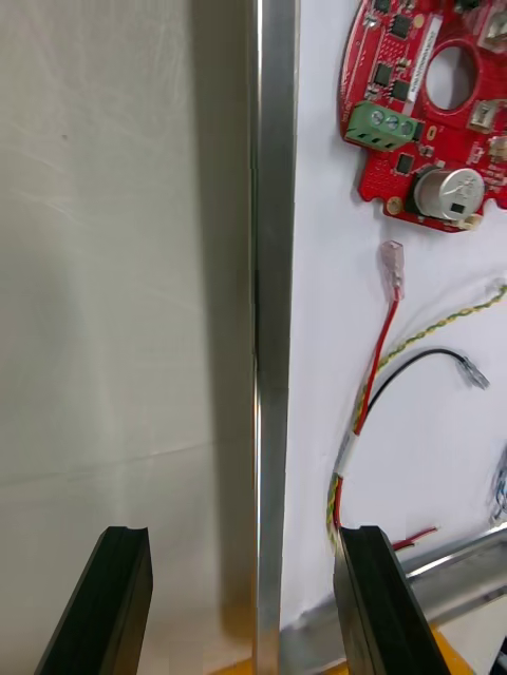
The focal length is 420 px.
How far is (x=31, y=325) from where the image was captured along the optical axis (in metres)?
0.13

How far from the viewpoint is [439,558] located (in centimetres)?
26.8

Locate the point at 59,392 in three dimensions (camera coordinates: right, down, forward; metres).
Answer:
(-0.061, 0.019, 0.138)

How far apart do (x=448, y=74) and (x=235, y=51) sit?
76 millimetres

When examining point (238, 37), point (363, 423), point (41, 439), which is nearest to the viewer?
point (238, 37)

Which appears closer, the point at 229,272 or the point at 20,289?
the point at 20,289

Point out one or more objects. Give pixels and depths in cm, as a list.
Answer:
- metal tray [271, 264]: 12.5 cm
- circuit board [423, 107]: 13.4 cm

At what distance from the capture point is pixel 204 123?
0.12 m

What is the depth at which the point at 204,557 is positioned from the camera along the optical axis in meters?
0.20

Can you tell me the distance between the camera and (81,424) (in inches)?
5.73

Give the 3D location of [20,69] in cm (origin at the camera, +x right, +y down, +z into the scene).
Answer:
(-5.6, -6.7, 10.3)

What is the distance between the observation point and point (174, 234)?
132 mm

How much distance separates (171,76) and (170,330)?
77 mm

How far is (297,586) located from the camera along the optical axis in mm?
231

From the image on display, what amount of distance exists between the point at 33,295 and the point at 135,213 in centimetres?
3.9

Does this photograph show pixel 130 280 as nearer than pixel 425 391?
Yes

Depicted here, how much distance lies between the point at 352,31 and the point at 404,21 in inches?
0.63

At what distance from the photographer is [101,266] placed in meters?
0.13
